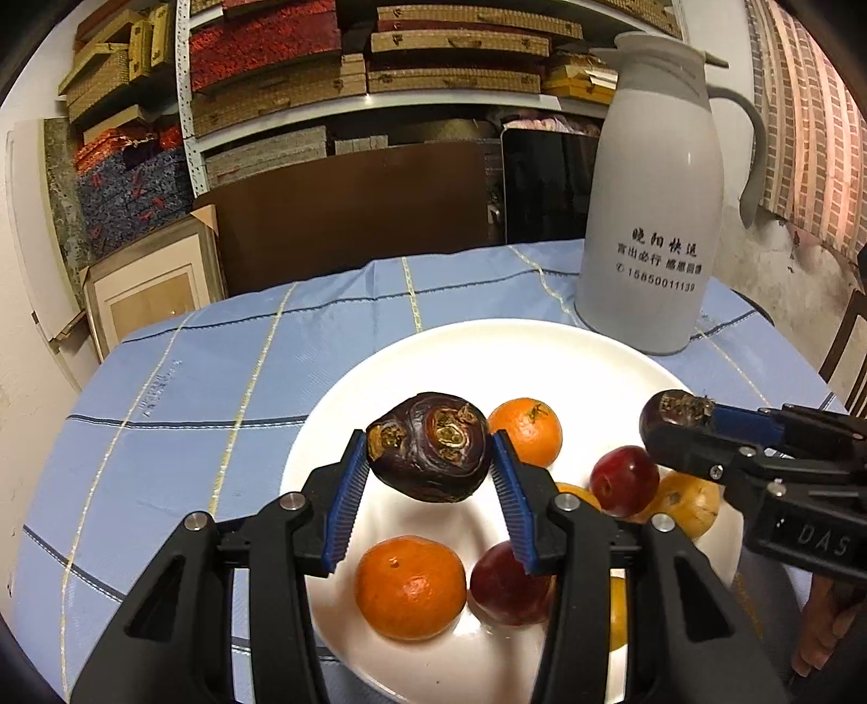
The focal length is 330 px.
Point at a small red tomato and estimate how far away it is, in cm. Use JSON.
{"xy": [624, 480], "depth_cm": 13.4}
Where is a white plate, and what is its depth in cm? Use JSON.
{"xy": [597, 384], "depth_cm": 22.4}
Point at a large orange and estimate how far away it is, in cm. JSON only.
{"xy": [411, 582], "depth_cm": 10.2}
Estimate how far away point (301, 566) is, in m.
0.061
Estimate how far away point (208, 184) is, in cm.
76.9
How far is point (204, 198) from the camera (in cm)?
75.3
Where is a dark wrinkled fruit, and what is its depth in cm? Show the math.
Location: (432, 445)
Edge pixels: (367, 447), (492, 447)
Size in the image = 492 - 367 = 125 px
Physical size ≈ 4.3 cm
Distance = focal length × physical size / size in the image = 330 × 4.3 / 125 = 11.4 cm
